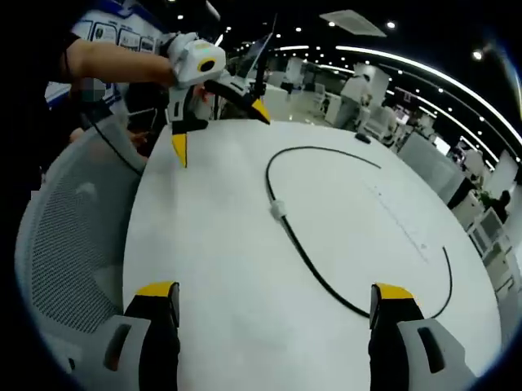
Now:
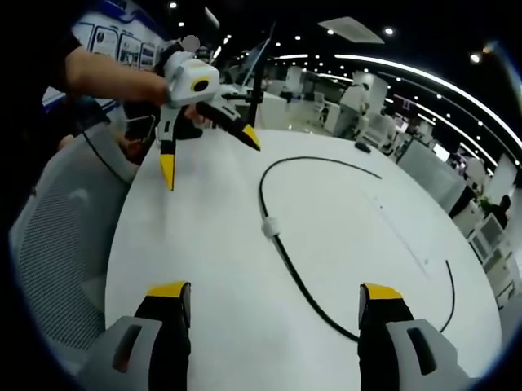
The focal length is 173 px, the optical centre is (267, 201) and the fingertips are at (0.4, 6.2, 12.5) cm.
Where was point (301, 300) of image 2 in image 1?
[309, 278]
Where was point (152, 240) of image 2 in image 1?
[164, 227]
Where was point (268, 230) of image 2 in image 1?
[276, 212]
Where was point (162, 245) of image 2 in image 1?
[173, 232]
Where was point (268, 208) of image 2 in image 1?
[275, 193]
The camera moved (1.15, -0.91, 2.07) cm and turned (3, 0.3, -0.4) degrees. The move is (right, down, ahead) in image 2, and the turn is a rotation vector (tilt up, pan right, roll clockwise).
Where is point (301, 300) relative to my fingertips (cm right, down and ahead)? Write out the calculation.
Match in image 1: (309, 278)
Lens distortion: too large to triangulate
Depth ≈ 19.8 cm
Right of the camera ≈ 4.4 cm
Down from the camera ≈ 13.0 cm
From the fingertips = (right, down, depth) - fingertips = (4.4, 13.0, 19.8) - (0.4, 6.2, 12.5) = (4.0, 6.8, 7.3) cm
Is that point where the fingertips would close? no
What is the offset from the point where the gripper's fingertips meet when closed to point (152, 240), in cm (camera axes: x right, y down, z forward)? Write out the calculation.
Match in image 1: (164, 227)
Lens distortion: too large to triangulate
Depth ≈ 21.7 cm
Right of the camera ≈ -17.5 cm
Down from the camera ≈ 5.9 cm
From the fingertips = (right, down, depth) - fingertips = (-17.5, 5.9, 21.7) - (0.4, 6.2, 12.5) = (-17.9, -0.3, 9.2) cm
Is that point where the fingertips would close? no
